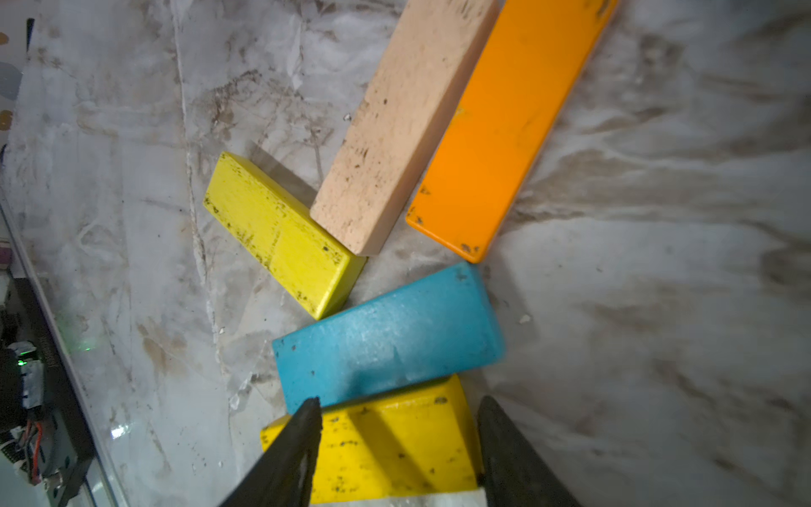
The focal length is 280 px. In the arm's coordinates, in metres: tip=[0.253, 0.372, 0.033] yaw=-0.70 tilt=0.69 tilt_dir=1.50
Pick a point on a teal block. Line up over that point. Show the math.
Teal block: at (387, 338)
Going straight down, the gripper lands at: (401, 414)
Gap right in the image ≈ -0.005 m
Gap up in the image ≈ 0.023 m
Image right, in the arm's axes = (cos(yaw), sin(yaw)) = (cos(-0.70), sin(-0.70)) = (0.765, -0.644)
Image up, in the arm's axes = (-sin(yaw), cos(yaw)) = (0.644, 0.765)
Move = gap right · image right + gap up · image up = -0.005 · (0.765, -0.644) + 0.023 · (0.644, 0.765) = (0.011, 0.021) m
Goal = tip + move = (0.253, 0.372) + (0.011, 0.021) = (0.264, 0.393) m
Length of the move = √(0.011² + 0.021²) = 0.024 m
Lined up already (within 0.02 m)? 0.024 ≥ 0.02, so no
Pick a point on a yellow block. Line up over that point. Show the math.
Yellow block: at (394, 447)
Going straight down, the gripper lands at: (401, 414)
Gap right in the image ≈ -0.001 m
Gap up in the image ≈ -0.008 m
Image right, in the arm's axes = (cos(yaw), sin(yaw)) = (cos(-0.70), sin(-0.70)) = (0.765, -0.644)
Image up, in the arm's axes = (-sin(yaw), cos(yaw)) = (0.644, 0.765)
Move = gap right · image right + gap up · image up = -0.001 · (0.765, -0.644) + (-0.008) · (0.644, 0.765) = (-0.006, -0.005) m
Goal = tip + move = (0.253, 0.372) + (-0.006, -0.005) = (0.247, 0.367) m
Length of the move = √((-0.006)² + (-0.005)²) = 0.008 m
Lined up already (within 0.02 m)? 0.008 < 0.02, so yes
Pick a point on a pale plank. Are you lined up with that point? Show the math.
Pale plank: at (394, 123)
Going straight down, the gripper lands at: (401, 414)
Gap right in the image ≈ -0.002 m
Gap up in the image ≈ 0.092 m
Image right, in the arm's axes = (cos(yaw), sin(yaw)) = (cos(-0.70), sin(-0.70)) = (0.765, -0.644)
Image up, in the arm's axes = (-sin(yaw), cos(yaw)) = (0.644, 0.765)
Move = gap right · image right + gap up · image up = -0.002 · (0.765, -0.644) + 0.092 · (0.644, 0.765) = (0.058, 0.072) m
Goal = tip + move = (0.253, 0.372) + (0.058, 0.072) = (0.311, 0.444) m
Length of the move = √(0.058² + 0.072²) = 0.092 m
Lined up (within 0.02 m)? 0.092 ≥ 0.02, so no
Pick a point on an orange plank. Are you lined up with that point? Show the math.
Orange plank: at (504, 123)
Going straight down, the gripper lands at: (401, 414)
Gap right in the image ≈ 0.034 m
Gap up in the image ≈ 0.085 m
Image right, in the arm's axes = (cos(yaw), sin(yaw)) = (cos(-0.70), sin(-0.70)) = (0.765, -0.644)
Image up, in the arm's axes = (-sin(yaw), cos(yaw)) = (0.644, 0.765)
Move = gap right · image right + gap up · image up = 0.034 · (0.765, -0.644) + 0.085 · (0.644, 0.765) = (0.081, 0.043) m
Goal = tip + move = (0.253, 0.372) + (0.081, 0.043) = (0.334, 0.415) m
Length of the move = √(0.081² + 0.043²) = 0.092 m
Lined up (within 0.02 m)? 0.092 ≥ 0.02, so no
